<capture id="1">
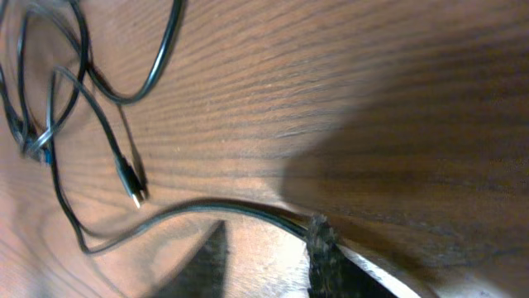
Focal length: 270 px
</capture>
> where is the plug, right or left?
left
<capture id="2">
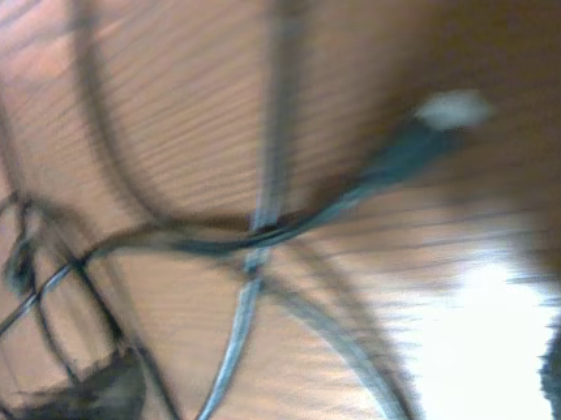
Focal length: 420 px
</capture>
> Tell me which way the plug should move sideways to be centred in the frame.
left
